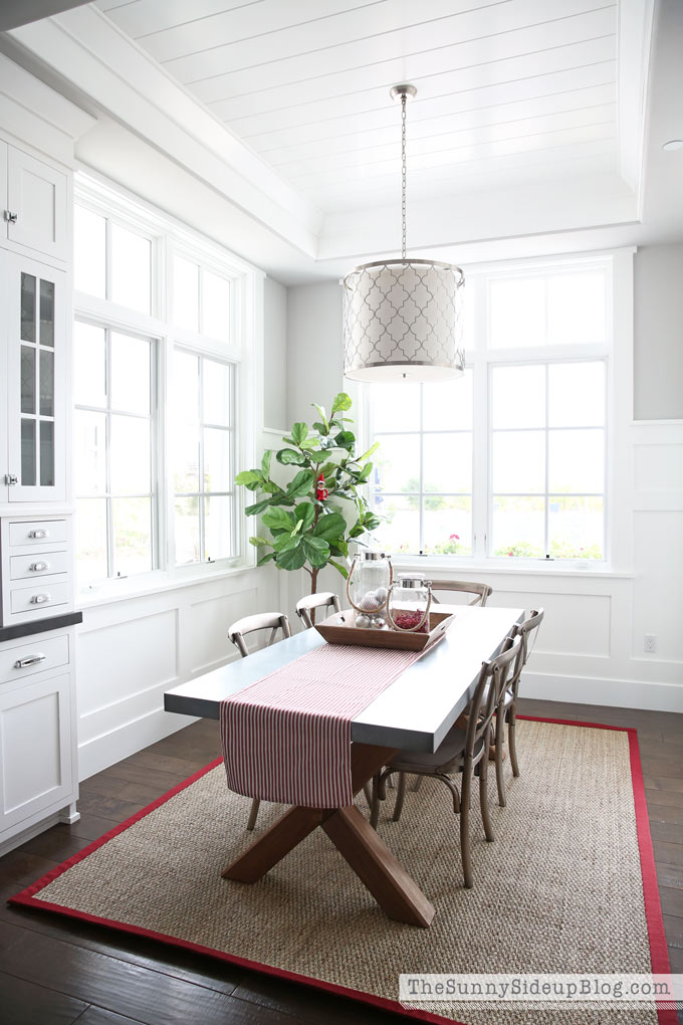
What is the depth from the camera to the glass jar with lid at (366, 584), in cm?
275.2
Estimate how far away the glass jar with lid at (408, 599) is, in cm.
267.8
